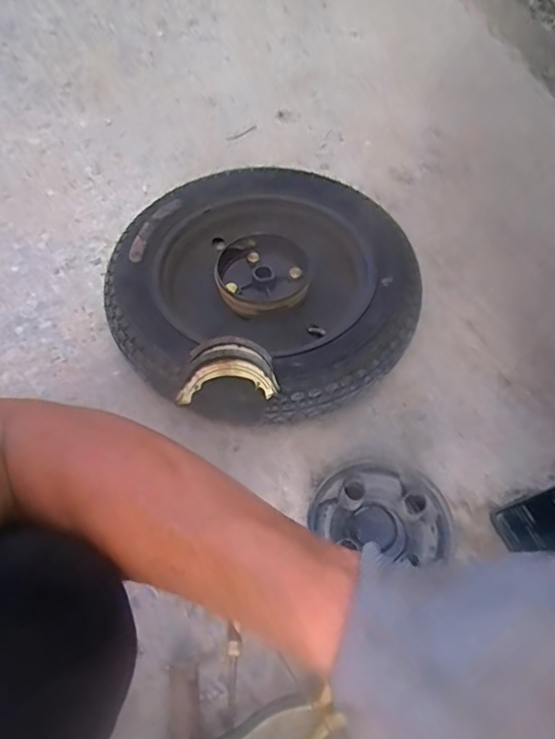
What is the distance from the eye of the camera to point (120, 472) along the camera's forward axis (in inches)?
10.73

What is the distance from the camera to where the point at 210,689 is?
1.821ft

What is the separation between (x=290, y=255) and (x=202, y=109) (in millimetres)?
462

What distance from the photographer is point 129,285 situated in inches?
29.36

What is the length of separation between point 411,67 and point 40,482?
4.000ft

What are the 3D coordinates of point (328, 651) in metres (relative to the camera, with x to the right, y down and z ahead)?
(0.020, 0.109, 0.210)

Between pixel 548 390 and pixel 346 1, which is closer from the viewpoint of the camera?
pixel 548 390

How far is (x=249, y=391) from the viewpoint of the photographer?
2.081 feet

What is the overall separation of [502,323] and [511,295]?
2.81 inches

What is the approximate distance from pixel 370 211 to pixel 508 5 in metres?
1.011

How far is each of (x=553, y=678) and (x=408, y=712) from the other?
0.048m

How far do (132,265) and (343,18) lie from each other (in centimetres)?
96.3

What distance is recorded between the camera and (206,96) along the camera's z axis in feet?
3.639

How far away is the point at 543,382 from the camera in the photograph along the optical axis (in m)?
0.743

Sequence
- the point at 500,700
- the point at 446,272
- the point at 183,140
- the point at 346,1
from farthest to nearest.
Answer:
the point at 346,1 > the point at 183,140 > the point at 446,272 > the point at 500,700

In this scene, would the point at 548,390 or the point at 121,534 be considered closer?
the point at 121,534

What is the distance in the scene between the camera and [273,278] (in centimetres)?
80.1

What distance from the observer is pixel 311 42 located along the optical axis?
1241 millimetres

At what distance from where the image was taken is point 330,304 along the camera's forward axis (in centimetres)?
77.5

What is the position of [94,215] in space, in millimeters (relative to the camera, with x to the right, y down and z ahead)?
(-317, -266, 937)

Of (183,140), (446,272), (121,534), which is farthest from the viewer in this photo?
(183,140)

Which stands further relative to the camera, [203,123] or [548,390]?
[203,123]

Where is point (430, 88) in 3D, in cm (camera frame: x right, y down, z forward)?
(31.9, -58.5, 112.7)
